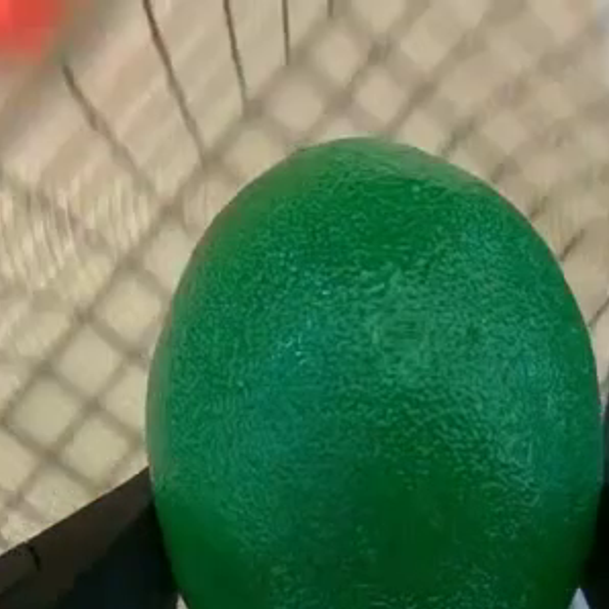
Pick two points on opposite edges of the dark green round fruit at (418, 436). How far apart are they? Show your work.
Physical size ~ 6.0 cm
Edge pixels: (148, 436), (601, 436)
Size in the image = 601 - 148 = 453 px
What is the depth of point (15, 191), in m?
0.267
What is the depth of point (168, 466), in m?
0.086
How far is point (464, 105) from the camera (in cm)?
29.6
